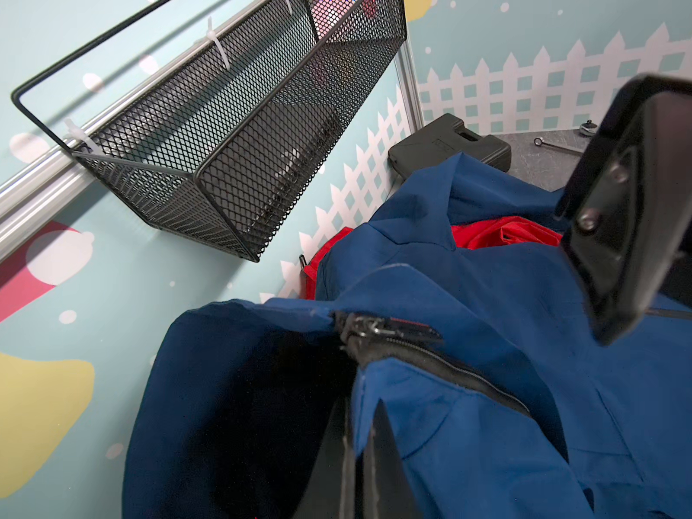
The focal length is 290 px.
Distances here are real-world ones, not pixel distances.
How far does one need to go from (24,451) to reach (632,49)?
1.005 meters

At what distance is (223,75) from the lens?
332 millimetres

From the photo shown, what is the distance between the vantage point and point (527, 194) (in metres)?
0.439

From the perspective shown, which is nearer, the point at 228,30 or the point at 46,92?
the point at 46,92

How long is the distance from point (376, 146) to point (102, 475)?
0.676 meters

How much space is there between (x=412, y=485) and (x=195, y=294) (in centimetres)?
33.1

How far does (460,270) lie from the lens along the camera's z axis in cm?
37.2

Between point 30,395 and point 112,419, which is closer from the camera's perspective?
point 30,395

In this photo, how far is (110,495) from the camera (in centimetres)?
32.5

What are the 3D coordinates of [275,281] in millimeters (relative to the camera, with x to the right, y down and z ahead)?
(-115, 33, 484)

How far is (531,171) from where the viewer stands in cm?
59.1

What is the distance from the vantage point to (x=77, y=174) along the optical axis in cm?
24.4

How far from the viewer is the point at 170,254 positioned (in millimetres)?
347

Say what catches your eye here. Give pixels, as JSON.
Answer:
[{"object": "black zipper", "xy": [456, 367]}]

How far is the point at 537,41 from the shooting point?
1.863 ft

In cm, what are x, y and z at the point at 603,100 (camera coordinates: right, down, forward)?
(55.3, -31.9, 59.0)

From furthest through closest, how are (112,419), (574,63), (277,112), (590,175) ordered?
(574,63) > (112,419) > (277,112) > (590,175)

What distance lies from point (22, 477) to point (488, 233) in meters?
0.568
